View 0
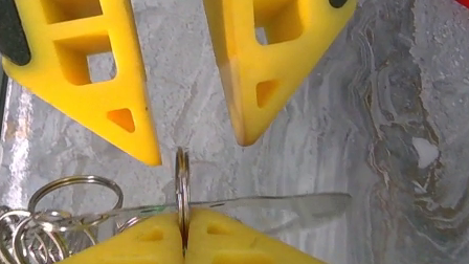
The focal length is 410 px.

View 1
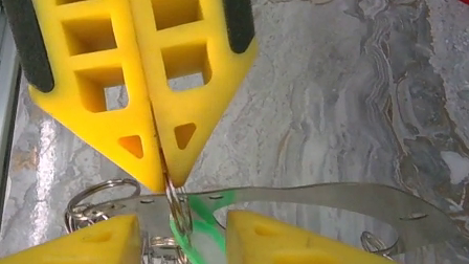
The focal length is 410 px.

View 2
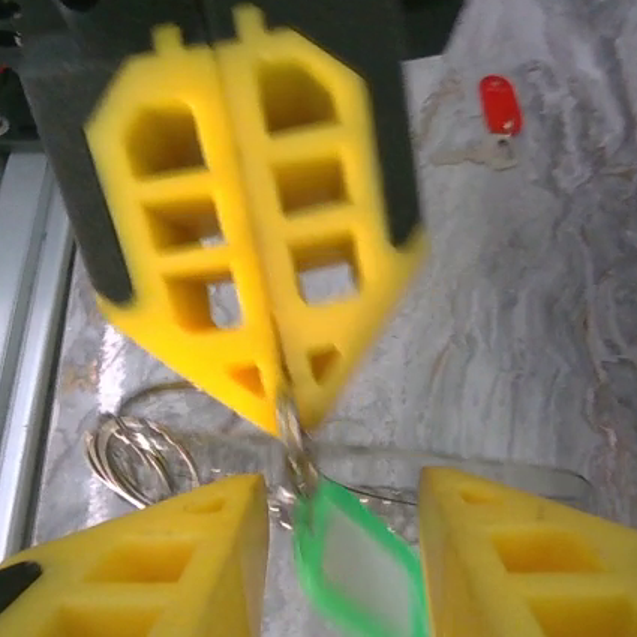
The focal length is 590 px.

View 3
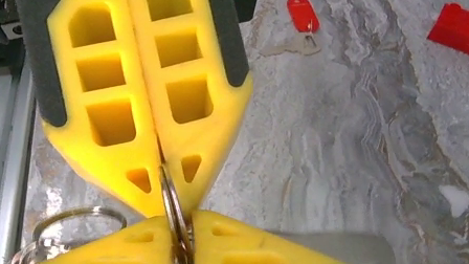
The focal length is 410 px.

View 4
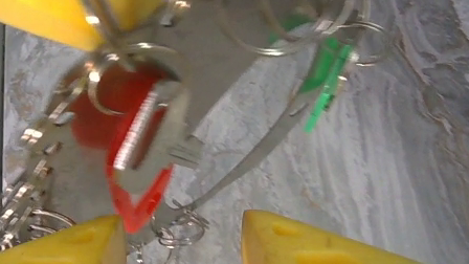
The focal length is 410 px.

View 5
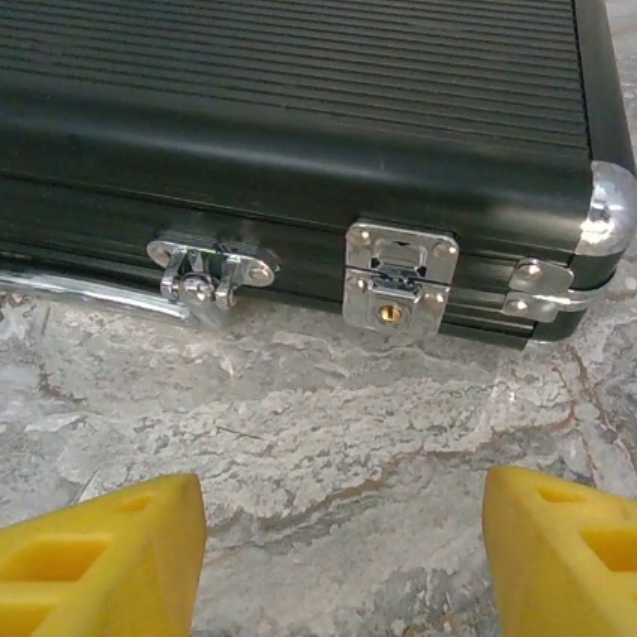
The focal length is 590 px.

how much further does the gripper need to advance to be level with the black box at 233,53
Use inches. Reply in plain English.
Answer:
Around 4.1 inches forward.
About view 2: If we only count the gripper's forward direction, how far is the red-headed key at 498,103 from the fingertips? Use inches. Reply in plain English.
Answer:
11.8 inches ahead.
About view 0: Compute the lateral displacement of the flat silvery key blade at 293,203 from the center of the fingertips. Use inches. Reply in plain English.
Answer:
Approximately 2.9 inches to the right.
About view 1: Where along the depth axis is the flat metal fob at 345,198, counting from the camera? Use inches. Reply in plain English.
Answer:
Around 10.0 inches.
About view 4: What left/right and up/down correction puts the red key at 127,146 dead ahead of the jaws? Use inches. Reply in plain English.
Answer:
Move 0.4 inches to the left and 1.0 inches up.
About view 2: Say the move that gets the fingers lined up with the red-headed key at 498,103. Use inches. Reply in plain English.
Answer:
3.9 inches to the right and 0.6 inches up.
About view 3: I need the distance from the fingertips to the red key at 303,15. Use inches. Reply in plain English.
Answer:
The red key at 303,15 is 12.7 inches away.
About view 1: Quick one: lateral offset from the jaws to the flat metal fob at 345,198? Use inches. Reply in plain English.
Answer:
It comes to 4.1 inches to the right.
